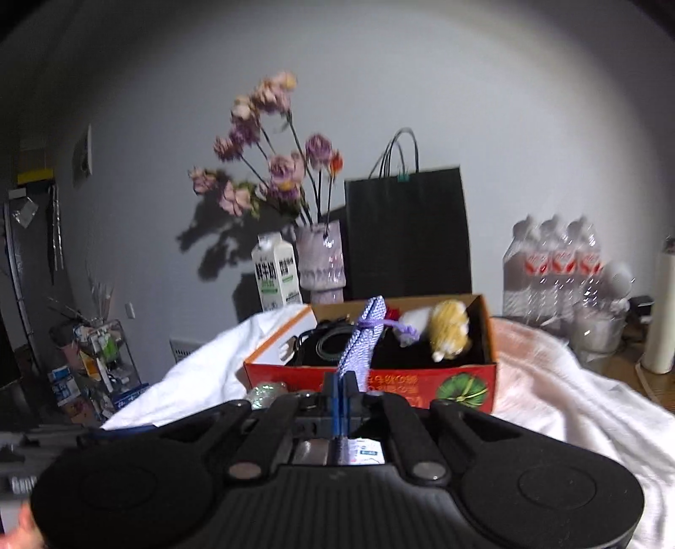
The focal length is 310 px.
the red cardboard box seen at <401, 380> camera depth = 13 inches
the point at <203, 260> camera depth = 41 inches
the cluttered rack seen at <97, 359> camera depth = 53 inches
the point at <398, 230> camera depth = 24 inches
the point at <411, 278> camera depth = 24 inches
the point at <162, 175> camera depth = 40 inches
